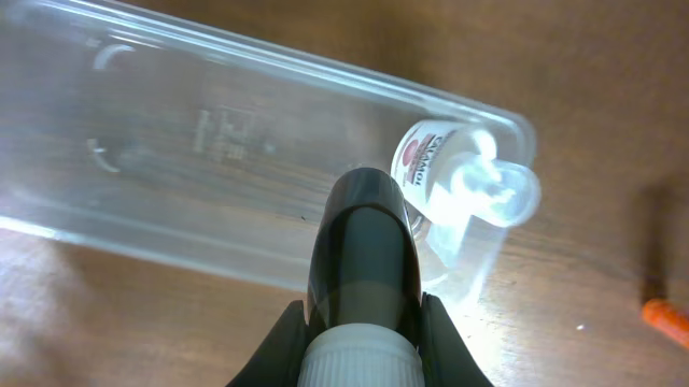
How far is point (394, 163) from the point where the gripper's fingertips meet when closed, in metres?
0.198

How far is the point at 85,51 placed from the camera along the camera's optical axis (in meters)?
0.267

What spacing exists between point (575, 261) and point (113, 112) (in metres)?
0.430

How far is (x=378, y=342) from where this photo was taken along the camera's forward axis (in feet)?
0.227

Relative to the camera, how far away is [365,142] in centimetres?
29.4

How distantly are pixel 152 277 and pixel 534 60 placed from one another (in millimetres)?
380

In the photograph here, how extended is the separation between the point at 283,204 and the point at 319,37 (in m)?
0.140

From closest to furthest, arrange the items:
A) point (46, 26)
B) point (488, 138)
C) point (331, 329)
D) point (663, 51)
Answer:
point (331, 329), point (488, 138), point (46, 26), point (663, 51)

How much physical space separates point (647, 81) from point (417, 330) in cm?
35.0

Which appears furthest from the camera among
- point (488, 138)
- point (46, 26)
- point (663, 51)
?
point (663, 51)

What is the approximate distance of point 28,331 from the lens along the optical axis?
0.321 m

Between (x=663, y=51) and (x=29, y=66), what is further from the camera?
(x=663, y=51)

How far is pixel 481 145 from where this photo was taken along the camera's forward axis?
197 millimetres

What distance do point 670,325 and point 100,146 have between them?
0.528 meters

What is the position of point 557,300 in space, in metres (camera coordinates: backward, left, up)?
(-0.340, -0.212, -0.106)

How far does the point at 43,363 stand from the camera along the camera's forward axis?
12.97 inches

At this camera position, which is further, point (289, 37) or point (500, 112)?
point (500, 112)

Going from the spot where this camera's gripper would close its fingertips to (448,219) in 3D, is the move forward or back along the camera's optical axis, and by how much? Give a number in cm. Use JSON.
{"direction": "forward", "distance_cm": 11.6}

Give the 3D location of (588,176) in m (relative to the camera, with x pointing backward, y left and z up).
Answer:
(-0.311, -0.222, 0.014)

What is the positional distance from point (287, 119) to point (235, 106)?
43 millimetres

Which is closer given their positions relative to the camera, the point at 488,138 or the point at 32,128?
the point at 488,138

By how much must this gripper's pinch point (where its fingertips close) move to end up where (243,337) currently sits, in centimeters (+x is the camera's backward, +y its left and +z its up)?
(-23.8, 9.3, -10.4)

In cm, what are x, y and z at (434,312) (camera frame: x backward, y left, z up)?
(-7.6, -2.0, -2.6)

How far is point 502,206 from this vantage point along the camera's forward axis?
164 millimetres

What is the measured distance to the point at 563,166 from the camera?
1.008 feet

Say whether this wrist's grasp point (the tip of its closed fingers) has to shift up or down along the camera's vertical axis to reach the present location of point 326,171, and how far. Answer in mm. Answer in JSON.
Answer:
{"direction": "up", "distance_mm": 53}

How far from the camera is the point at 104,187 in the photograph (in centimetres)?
29.2
